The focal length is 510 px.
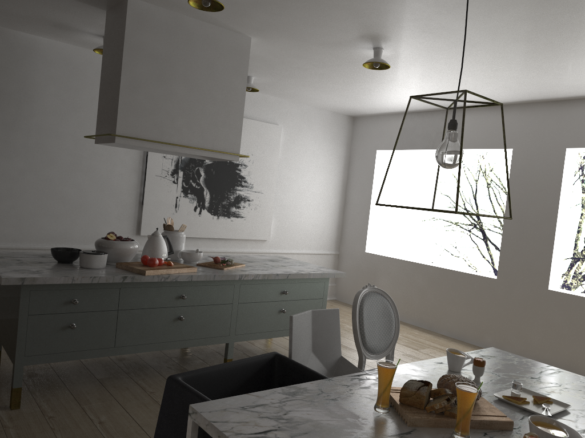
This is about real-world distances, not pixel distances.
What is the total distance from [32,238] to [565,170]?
468 cm

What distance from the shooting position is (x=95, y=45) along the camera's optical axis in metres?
4.32

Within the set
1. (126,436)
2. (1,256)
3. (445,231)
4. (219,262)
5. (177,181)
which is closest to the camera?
(126,436)

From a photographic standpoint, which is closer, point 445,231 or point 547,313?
point 547,313

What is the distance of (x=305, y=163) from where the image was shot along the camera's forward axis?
610cm

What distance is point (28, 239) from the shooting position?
431 centimetres

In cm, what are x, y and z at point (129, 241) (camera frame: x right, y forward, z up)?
(-103, 320, -14)

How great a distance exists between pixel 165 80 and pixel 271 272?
1472mm

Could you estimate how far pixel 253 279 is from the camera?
3411mm

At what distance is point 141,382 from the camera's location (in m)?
3.19

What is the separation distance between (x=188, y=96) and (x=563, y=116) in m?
3.28

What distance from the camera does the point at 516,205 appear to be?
4773 millimetres

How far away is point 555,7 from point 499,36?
511 millimetres

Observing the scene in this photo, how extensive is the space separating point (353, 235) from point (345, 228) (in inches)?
6.3

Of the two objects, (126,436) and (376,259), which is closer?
(126,436)

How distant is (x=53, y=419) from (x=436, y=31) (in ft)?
10.1

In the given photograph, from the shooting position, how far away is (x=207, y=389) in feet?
6.21

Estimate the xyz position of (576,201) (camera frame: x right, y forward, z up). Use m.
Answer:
(2.66, 4.74, 0.17)

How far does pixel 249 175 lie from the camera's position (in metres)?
5.58

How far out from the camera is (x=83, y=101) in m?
4.48

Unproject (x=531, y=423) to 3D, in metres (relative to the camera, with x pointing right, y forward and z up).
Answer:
(0.69, 1.47, -0.60)

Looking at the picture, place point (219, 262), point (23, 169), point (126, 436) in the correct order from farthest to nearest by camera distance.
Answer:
point (23, 169), point (219, 262), point (126, 436)
